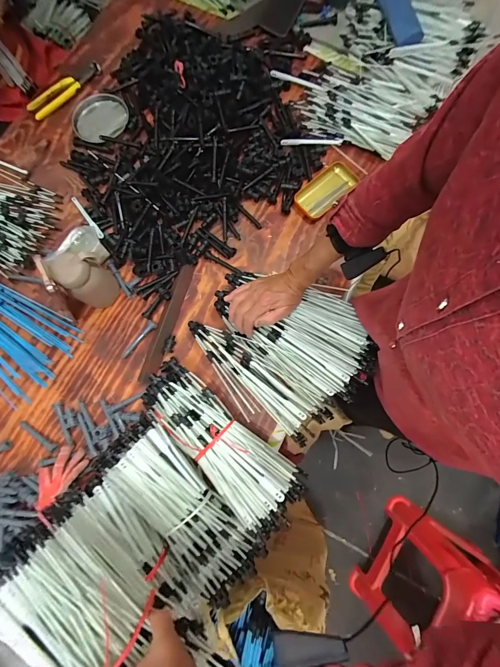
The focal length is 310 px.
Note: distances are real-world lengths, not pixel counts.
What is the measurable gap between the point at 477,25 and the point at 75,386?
131.2 cm

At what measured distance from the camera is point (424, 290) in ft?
0.92

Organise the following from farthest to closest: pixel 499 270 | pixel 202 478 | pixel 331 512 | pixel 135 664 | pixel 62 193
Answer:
pixel 331 512 > pixel 62 193 > pixel 202 478 > pixel 135 664 > pixel 499 270

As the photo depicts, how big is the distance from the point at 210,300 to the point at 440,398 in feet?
1.66

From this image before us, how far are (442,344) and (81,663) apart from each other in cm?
47.1

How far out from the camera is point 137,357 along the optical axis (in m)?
0.67

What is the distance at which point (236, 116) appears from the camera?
749mm

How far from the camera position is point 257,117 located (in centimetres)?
76.1

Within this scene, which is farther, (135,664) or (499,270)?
(135,664)

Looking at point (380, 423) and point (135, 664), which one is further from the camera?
point (380, 423)

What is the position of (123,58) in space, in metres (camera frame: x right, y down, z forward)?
(-0.338, -0.735, 0.830)

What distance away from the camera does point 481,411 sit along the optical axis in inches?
8.47

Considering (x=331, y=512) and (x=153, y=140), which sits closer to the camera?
(x=153, y=140)

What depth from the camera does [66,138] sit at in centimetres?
79.3

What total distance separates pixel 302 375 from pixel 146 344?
1.103ft

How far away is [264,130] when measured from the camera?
755 millimetres

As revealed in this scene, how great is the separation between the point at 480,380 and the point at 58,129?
1.06m

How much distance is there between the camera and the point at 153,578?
1.650 feet

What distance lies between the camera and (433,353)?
0.881ft

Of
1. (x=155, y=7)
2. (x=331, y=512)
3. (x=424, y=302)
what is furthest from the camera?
(x=331, y=512)

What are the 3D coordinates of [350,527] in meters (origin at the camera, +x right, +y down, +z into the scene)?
(0.430, 0.830, 1.329)

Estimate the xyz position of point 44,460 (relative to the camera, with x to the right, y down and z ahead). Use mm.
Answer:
(-413, 255, 625)

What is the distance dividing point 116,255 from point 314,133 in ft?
1.83
